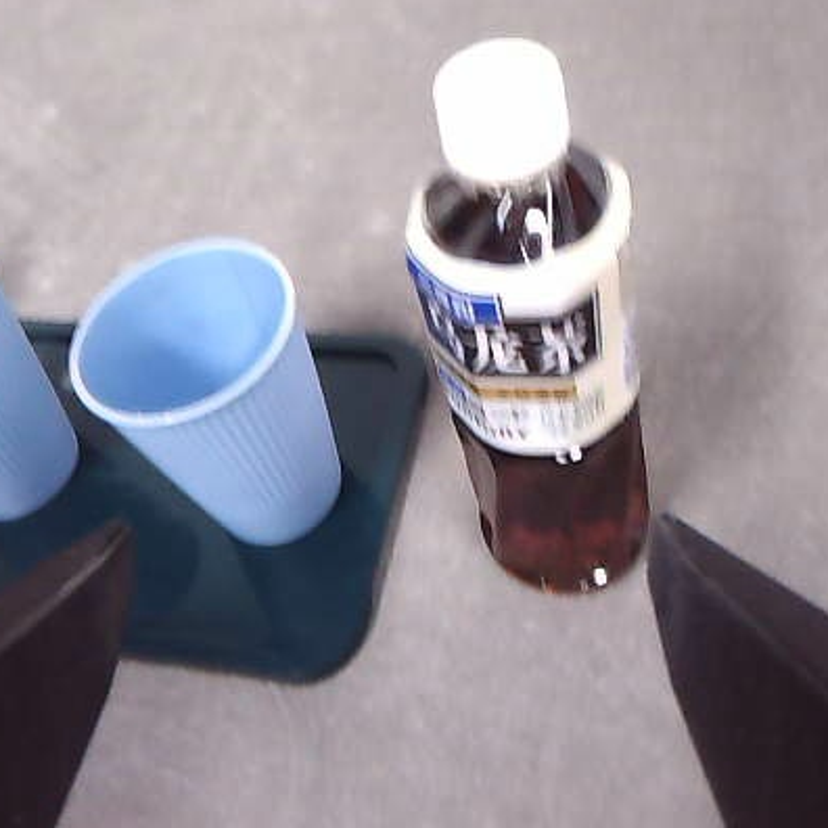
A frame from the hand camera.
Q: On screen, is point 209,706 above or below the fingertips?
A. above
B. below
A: B. below
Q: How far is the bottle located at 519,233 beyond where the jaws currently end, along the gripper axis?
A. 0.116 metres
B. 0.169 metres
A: A. 0.116 metres
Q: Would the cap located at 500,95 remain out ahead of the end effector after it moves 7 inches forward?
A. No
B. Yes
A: A. No
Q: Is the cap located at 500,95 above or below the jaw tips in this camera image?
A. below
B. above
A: B. above
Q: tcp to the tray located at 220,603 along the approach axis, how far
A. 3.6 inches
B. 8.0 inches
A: B. 8.0 inches
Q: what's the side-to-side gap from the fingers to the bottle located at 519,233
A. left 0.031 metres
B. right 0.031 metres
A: B. right 0.031 metres
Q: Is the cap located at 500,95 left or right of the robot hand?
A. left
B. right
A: B. right
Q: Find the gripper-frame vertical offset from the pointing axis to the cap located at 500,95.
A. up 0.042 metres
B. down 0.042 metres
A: A. up 0.042 metres
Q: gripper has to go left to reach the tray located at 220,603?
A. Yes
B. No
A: A. Yes
